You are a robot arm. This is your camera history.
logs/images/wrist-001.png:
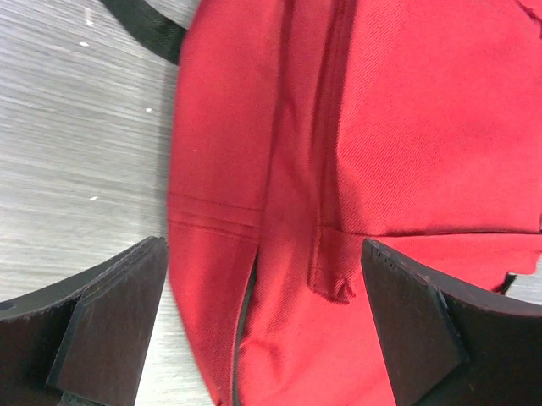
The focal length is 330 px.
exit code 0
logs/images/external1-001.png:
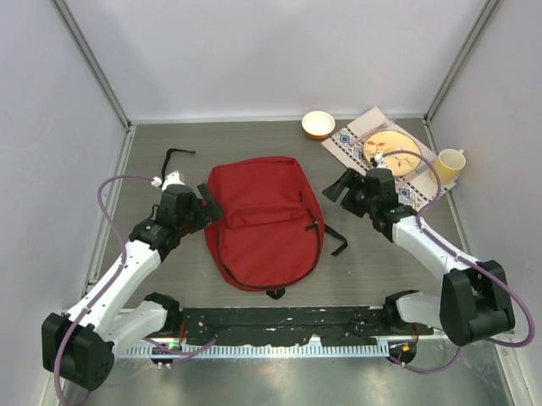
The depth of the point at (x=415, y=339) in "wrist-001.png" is 3.8 in.
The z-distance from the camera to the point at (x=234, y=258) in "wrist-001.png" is 8.5 in.
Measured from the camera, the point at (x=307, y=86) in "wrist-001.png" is 8.0 in away.
